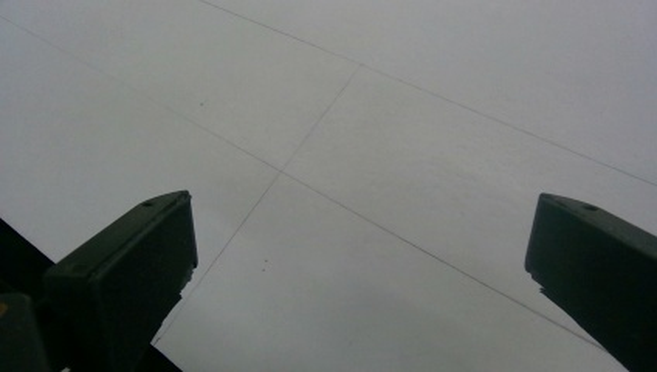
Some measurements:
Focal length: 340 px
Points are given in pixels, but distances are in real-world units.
Next, the distance between the spot at pixel (462,341) and the spot at pixel (385,329). -> Roughly 4 centimeters.
Of the two, the spot at pixel (242,245) and the spot at pixel (462,341), which one is farther back? -> The spot at pixel (242,245).
Of the spot at pixel (134,146) and the spot at pixel (527,301), which is a longer way from the camera? -> The spot at pixel (134,146).
What's the z-distance of the spot at pixel (439,73) from the camera? -> Roughly 22 centimeters.
The spot at pixel (385,329): less than 30 centimeters from camera? -> Yep.
For this image, is the spot at pixel (490,315) less than 20 centimeters away from the camera? -> Yep.
